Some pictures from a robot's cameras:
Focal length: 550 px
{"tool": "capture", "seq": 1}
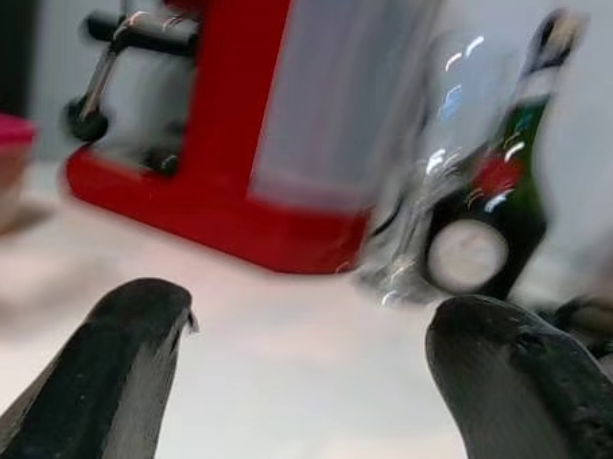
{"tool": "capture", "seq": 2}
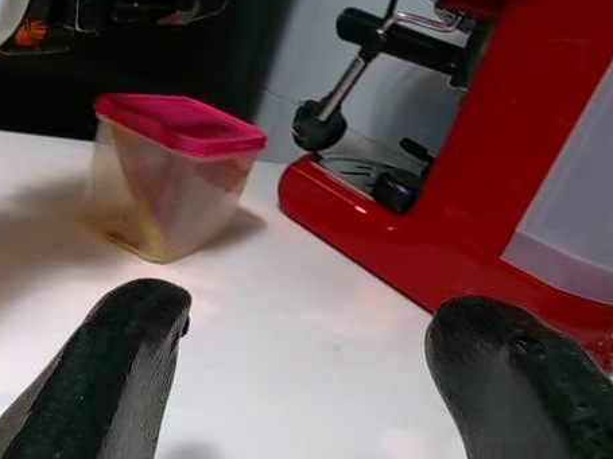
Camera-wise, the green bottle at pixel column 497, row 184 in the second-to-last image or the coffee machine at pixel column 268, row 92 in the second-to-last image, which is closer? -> coffee machine
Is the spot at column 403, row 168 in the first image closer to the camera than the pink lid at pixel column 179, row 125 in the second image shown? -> No.
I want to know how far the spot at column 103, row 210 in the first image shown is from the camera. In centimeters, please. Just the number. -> 45.8
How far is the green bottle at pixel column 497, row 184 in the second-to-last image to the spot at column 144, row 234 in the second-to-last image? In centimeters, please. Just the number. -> 29.0
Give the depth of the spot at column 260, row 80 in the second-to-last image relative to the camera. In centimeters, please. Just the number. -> 39.6
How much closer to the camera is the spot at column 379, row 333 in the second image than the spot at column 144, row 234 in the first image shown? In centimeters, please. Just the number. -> 12.8
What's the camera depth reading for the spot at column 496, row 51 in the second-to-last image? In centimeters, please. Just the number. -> 42.2
